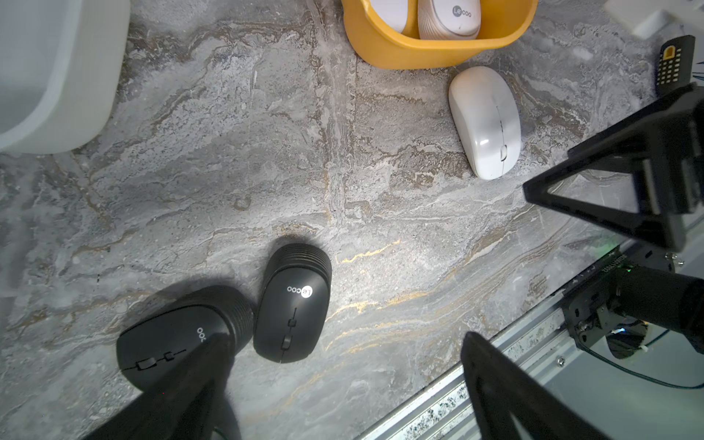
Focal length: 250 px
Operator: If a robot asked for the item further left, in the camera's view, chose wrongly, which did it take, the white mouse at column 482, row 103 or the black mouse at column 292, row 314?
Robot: the white mouse
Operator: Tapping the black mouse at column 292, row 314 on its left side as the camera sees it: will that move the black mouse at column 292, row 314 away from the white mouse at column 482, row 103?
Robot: no
